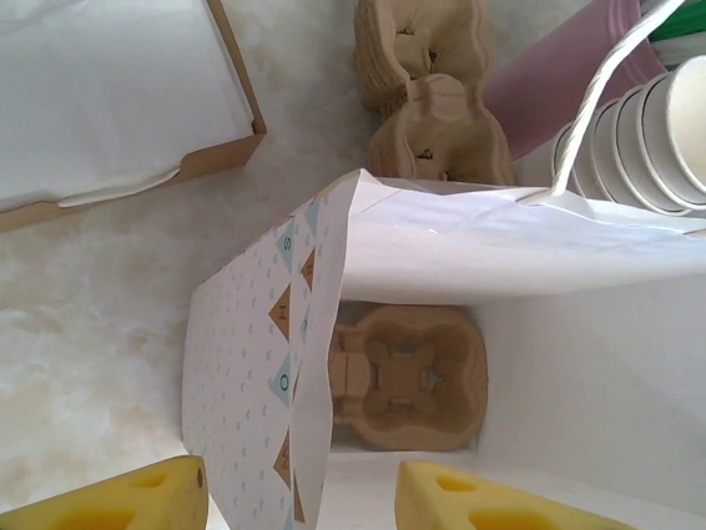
Shifting the gripper to the camera's right: is that moving closer to the brown cup carrier?

yes

Would the napkin box at (x=70, y=100) be cut away before the middle if you cropped the photo bit by bit from its right side?

no

